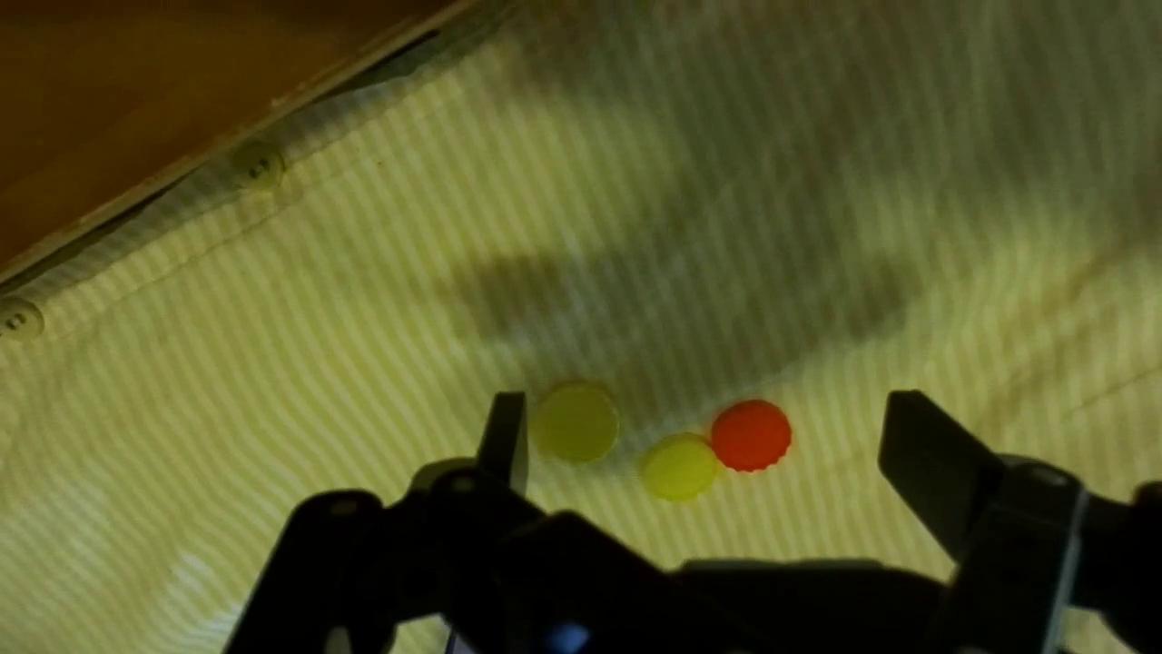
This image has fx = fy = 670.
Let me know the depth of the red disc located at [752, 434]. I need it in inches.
10.5 in
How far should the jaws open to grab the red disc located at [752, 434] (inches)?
1.3 in
